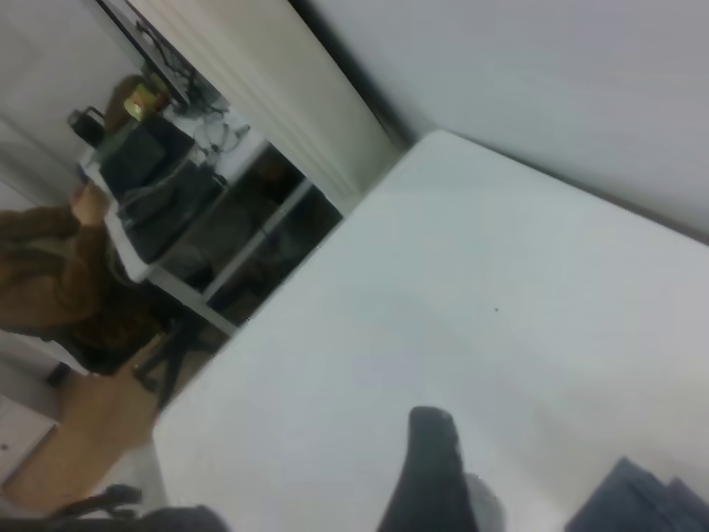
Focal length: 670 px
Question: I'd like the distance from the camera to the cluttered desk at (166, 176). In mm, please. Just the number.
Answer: 1875

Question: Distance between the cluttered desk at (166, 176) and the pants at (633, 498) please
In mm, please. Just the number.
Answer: 1626

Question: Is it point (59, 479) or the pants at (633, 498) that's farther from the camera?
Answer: point (59, 479)

